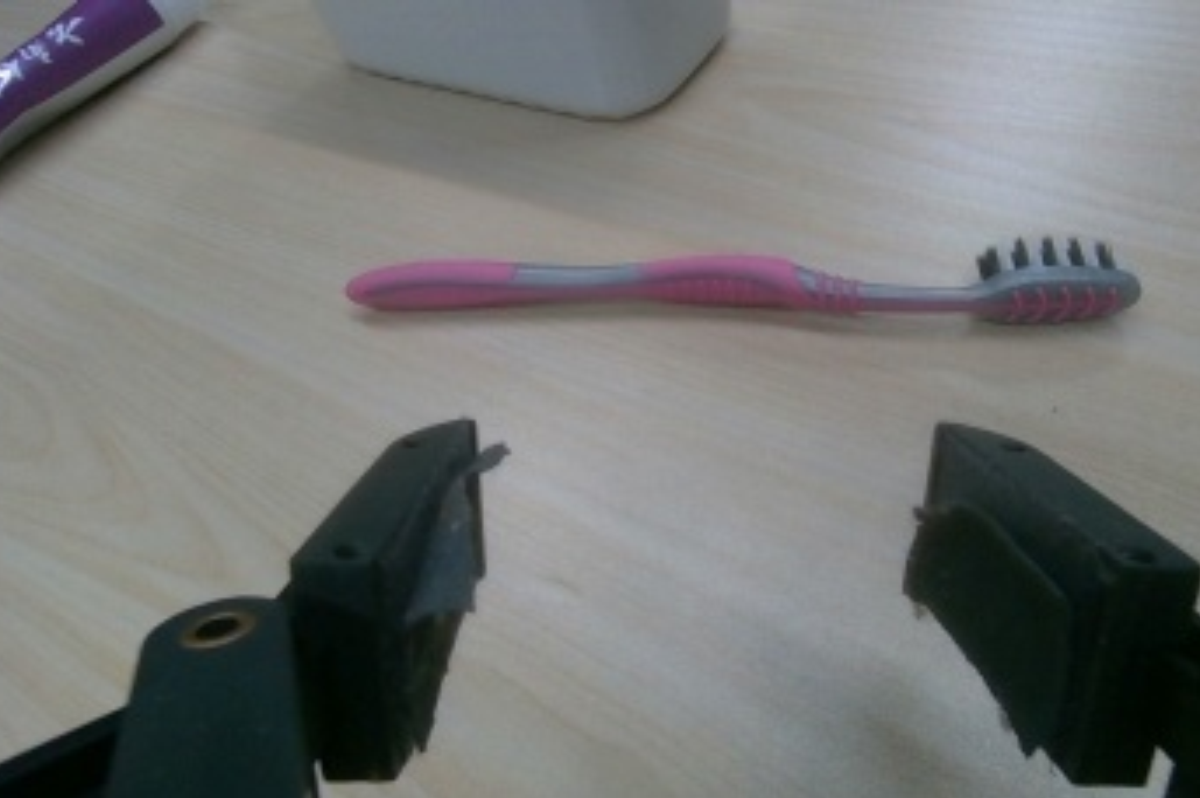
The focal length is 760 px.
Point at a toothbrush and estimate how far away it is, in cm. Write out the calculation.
Position in the image: (732, 281)
Opposite edges: (351, 281), (1138, 281)
Apparent size = 1138 - 351 = 787 px
Physical size ≈ 18.6 cm
Distance from the camera = focal length × physical size / apparent size = 760 × 18.6 / 787 = 18.0 cm
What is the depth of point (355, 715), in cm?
6.9
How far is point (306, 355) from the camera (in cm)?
20.1
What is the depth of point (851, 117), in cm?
22.0
